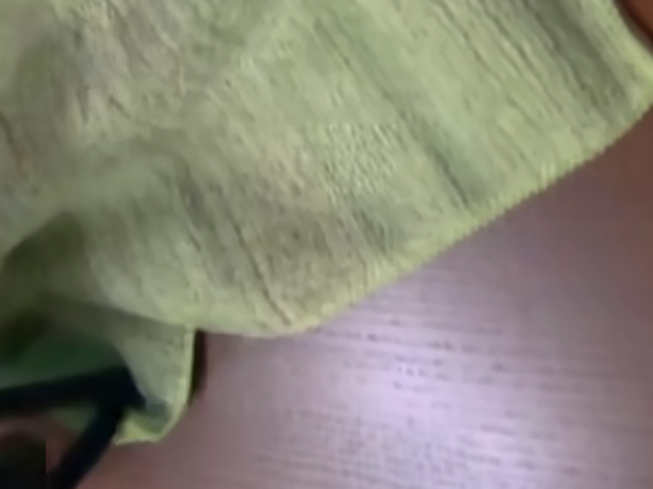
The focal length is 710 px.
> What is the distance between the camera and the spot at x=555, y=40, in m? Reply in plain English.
The distance between the lens and the spot at x=555, y=40 is 0.171 metres.
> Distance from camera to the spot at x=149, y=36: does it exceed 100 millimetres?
Yes.
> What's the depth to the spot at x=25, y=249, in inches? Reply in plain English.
The z-distance from the camera to the spot at x=25, y=249 is 10.7 inches.
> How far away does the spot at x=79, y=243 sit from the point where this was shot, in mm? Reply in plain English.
The range from the camera to the spot at x=79, y=243 is 261 millimetres.
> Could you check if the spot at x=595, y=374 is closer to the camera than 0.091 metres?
No.
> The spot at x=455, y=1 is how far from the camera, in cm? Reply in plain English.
The spot at x=455, y=1 has a depth from the camera of 17.8 centimetres.
